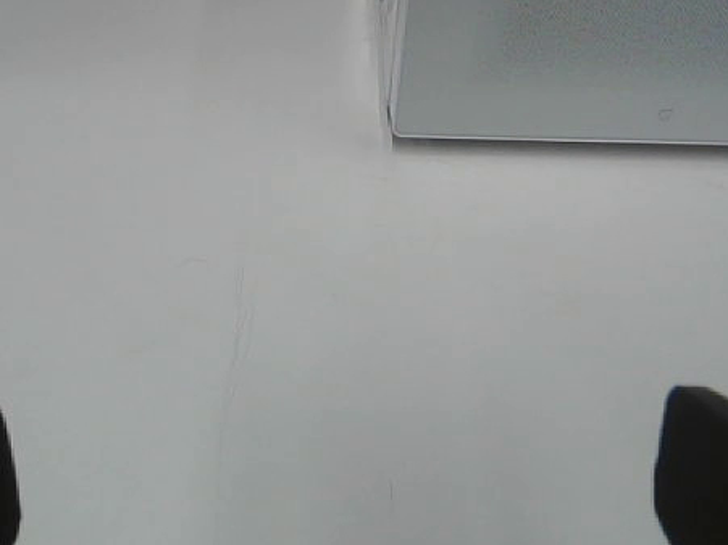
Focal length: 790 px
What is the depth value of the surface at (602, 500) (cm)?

38 centimeters

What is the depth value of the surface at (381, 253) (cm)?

47 centimeters

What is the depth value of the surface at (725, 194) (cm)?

52 centimeters

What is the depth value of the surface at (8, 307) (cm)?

44 centimeters

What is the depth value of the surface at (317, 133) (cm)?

54 centimeters

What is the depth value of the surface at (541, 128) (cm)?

53 centimeters

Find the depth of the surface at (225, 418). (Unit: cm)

40 centimeters

